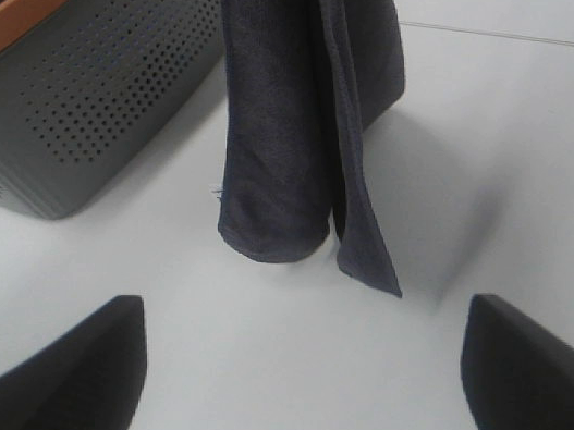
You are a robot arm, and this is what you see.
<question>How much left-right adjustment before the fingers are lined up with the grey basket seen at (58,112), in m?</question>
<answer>Estimate: 0.209 m to the left.</answer>
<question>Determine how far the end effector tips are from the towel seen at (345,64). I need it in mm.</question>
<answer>Something like 169 mm.</answer>
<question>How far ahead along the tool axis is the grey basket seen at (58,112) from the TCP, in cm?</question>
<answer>About 38.0 cm along the axis.</answer>
